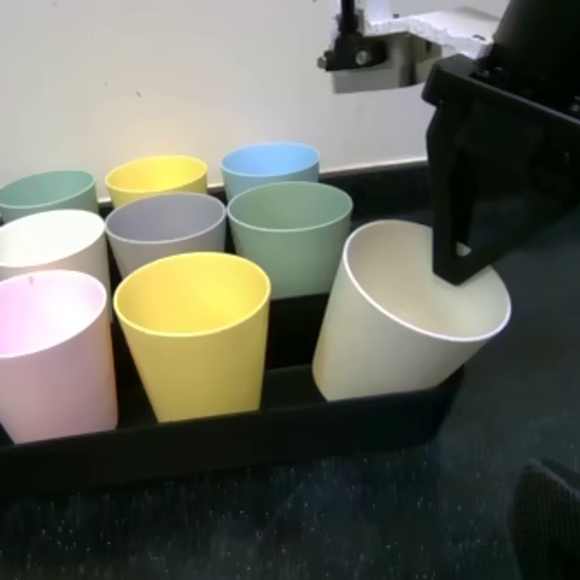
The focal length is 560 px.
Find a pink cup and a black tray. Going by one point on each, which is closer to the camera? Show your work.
Pink cup: pixel (33, 356), depth: about 23.4 cm
Black tray: pixel (194, 453), depth: about 26.6 cm
Depths: 23.4 < 26.6
Answer: pink cup
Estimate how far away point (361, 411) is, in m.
0.261
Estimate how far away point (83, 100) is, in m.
0.431
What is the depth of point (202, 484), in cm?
27.7
